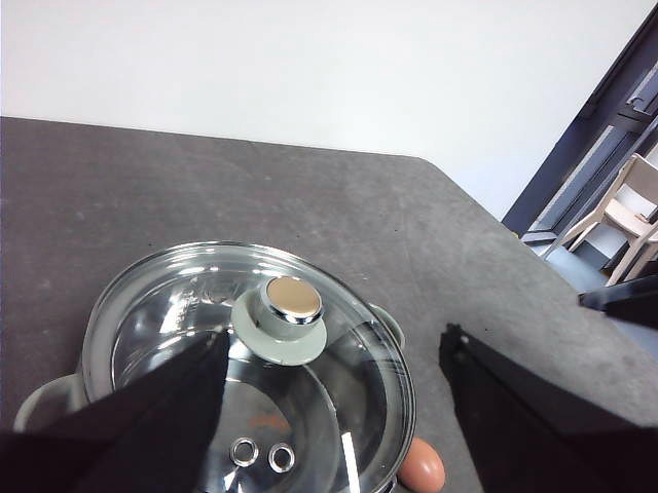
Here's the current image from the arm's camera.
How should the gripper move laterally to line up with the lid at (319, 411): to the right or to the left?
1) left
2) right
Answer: 1) left
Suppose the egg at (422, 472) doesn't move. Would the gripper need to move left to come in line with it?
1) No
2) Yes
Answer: 1) No
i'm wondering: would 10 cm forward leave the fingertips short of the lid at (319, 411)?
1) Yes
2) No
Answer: 1) Yes
